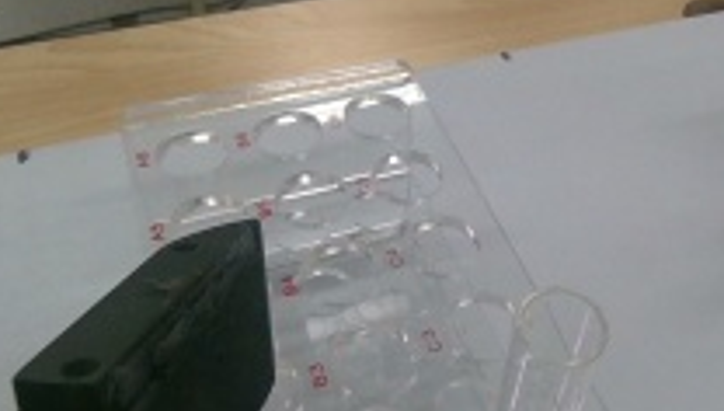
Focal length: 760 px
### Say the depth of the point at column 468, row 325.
It's about 6.3 in away.

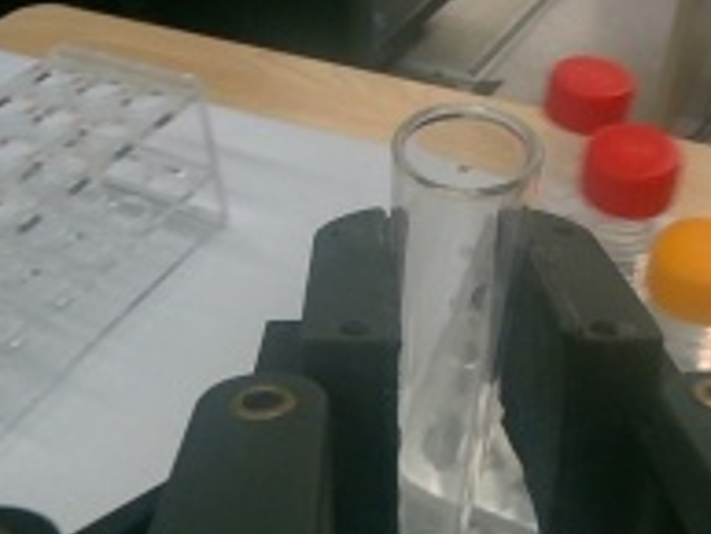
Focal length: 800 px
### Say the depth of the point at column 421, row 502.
It's about 4.1 in away.

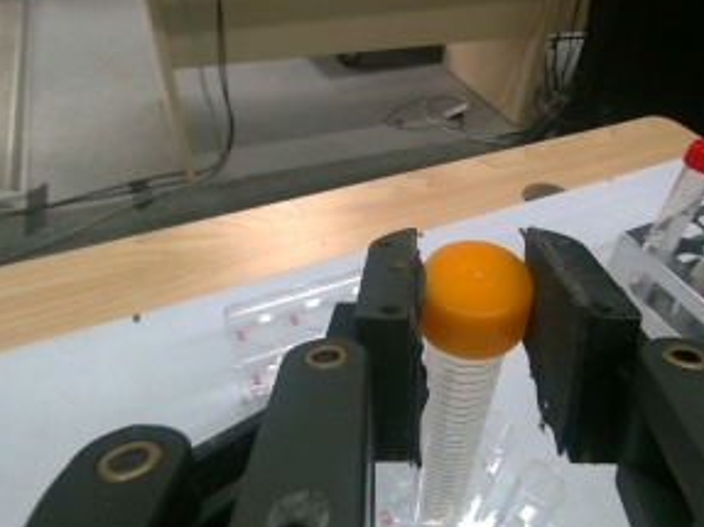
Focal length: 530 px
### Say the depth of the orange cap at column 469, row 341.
It's about 3.7 in away.

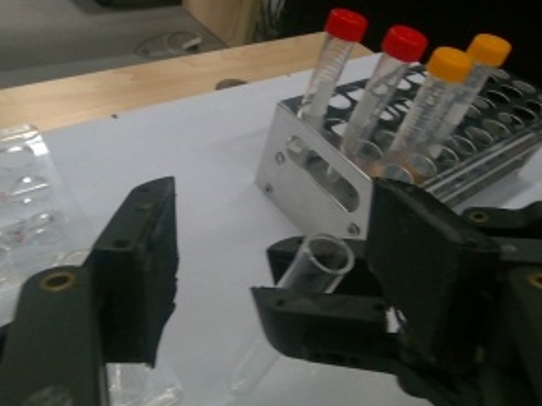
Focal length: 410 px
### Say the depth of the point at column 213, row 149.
It's about 13.0 in away.

